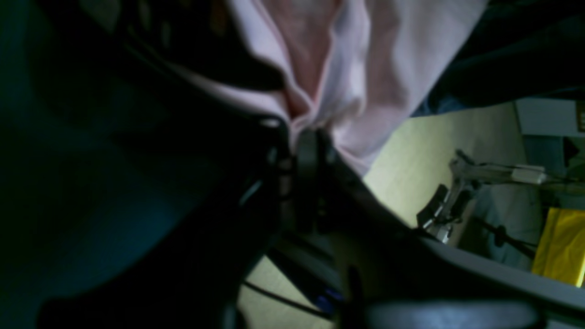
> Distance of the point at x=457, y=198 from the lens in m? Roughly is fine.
~1.5 m.
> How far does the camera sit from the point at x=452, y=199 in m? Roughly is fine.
~1.5 m.
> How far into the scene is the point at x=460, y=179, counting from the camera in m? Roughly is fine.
~1.5 m.
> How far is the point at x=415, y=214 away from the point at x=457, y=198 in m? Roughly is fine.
~0.3 m.
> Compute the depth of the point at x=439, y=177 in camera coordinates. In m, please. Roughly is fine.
~1.5 m.
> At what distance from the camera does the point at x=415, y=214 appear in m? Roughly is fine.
~1.4 m.
